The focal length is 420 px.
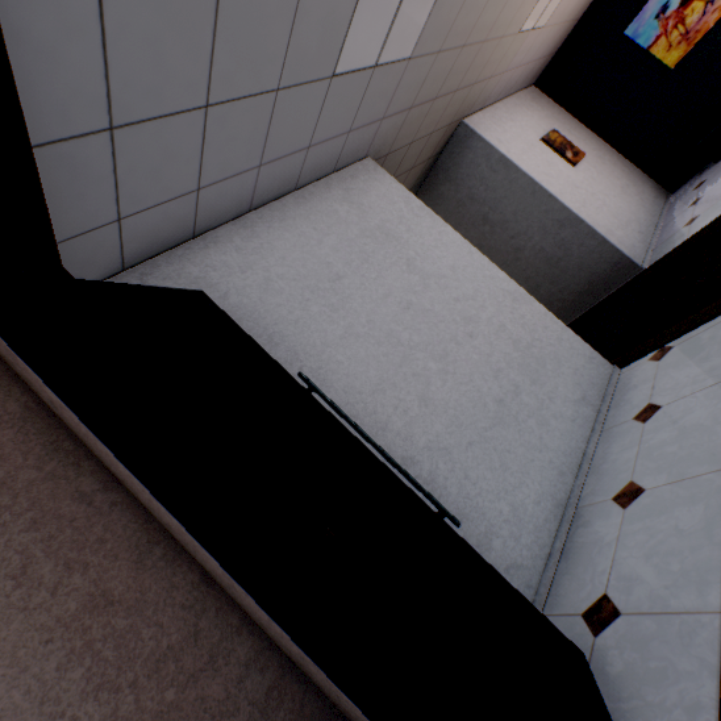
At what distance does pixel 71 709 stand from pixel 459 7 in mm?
4562

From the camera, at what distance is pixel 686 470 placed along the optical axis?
2.28 metres

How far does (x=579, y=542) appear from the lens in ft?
8.31

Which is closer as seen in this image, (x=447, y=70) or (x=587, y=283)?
(x=447, y=70)

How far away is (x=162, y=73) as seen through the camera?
1.67 m

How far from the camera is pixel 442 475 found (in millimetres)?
2556

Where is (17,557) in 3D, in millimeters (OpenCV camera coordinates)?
(-1084, 620, 1321)

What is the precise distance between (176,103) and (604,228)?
543cm

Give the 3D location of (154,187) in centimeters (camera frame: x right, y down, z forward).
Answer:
(-105, -89, 210)

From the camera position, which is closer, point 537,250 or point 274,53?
point 274,53

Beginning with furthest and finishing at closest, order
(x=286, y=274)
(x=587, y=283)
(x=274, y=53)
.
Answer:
(x=587, y=283) → (x=286, y=274) → (x=274, y=53)

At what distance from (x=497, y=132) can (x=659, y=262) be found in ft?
8.74

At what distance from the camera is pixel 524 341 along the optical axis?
3.49m

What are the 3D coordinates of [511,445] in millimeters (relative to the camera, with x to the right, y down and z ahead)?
(1014, 566, 2884)

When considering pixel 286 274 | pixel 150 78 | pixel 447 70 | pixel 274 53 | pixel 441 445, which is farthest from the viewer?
pixel 447 70

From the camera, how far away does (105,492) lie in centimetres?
150

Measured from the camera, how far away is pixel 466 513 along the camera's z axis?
8.18ft

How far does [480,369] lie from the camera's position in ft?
10.3

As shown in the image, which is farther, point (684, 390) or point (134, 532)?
point (684, 390)

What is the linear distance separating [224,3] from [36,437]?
1.85m

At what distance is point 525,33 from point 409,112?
236 centimetres

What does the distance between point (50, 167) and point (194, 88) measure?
0.71 meters

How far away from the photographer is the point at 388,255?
336 centimetres
